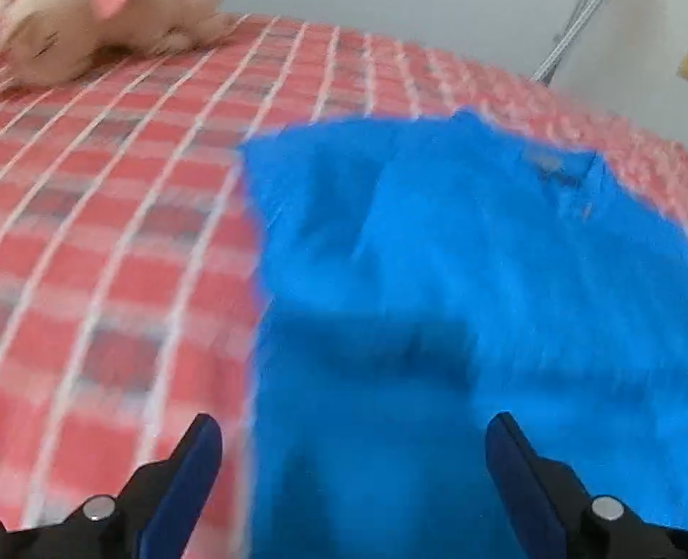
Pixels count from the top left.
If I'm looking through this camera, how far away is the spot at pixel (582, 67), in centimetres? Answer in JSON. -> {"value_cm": 92.7}
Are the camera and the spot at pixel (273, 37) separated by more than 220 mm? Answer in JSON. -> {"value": true}
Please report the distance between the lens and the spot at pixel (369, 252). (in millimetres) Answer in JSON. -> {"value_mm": 224}
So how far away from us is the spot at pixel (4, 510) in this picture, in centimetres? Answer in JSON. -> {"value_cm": 13.0}
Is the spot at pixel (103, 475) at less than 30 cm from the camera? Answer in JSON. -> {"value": true}
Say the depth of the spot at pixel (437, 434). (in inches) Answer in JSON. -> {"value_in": 7.2}
